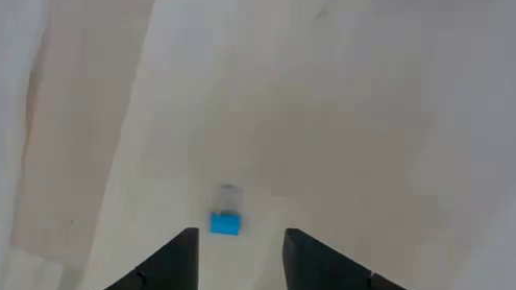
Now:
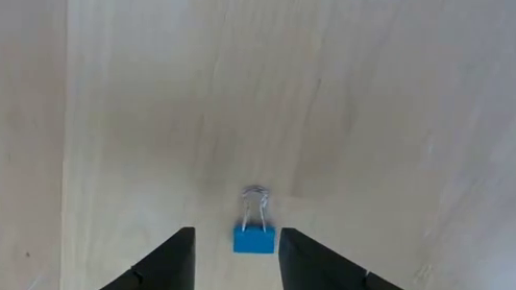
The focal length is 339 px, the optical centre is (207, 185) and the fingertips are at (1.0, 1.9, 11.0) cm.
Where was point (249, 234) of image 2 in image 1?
[222, 219]
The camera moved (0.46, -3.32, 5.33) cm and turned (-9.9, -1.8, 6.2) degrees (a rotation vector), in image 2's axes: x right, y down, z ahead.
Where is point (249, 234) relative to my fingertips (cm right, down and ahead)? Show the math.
Same point in image 1: (222, 219)
Lens distortion: small
Corrected for the turn = (222, 219) rotated by (9.9, 1.8, -6.2) degrees = (233, 158)
Disparity in y = 158 - 234 = -76 px
Pixels from centre = 158 - 185 = -27 px
Depth = (focal length * move down - pixels from centre * move ahead) / disparity = (339 * (-3.32) - (-27) * 5.33) / (-76) = (-1125.48 - (-143.91)) / (-76) = -981.57 / (-76) = 12.9 cm
Right of the camera = (x - centre x) * depth / focal length = (249 - 207) * 12.9 / 339 = 1.6 cm
Down from the camera = (y - centre y) * depth / focal length = (234 - 185) * 12.9 / 339 = 1.9 cm
Offset = (right, down, depth) - fingertips = (1.6, 1.9, 12.9) - (1.0, 1.9, 11.0) = (0.6, 0.0, 1.9) cm
Between the fingers? no
